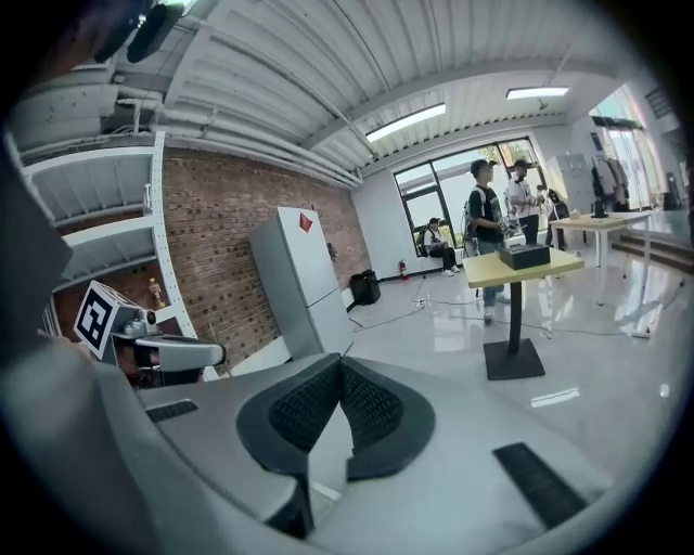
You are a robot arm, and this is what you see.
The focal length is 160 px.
how far away is the point at x=427, y=362 from the camera in this shot
[A] 1.1 m [B] 1.6 m

A

Pick the farther one: the point at x=354, y=317 or the point at x=300, y=323.
[A] the point at x=300, y=323 [B] the point at x=354, y=317

B

Measure the point at x=300, y=323 to the point at x=209, y=203, straight line.
[A] 2.7 m [B] 1.4 m

B

depth check: the point at x=211, y=171 beyond the point at x=458, y=188?
[A] Yes [B] No

B

Depth of the point at x=367, y=224 from the viewer?
[A] 8.4 m [B] 3.9 m

B

depth of the point at x=209, y=203
[A] 2.2 m [B] 1.2 m

B

Tell me the distance between the point at x=458, y=188 and the point at x=427, y=362.
[A] 7.0 m [B] 1.9 m [C] 1.0 m [D] 3.7 m

D

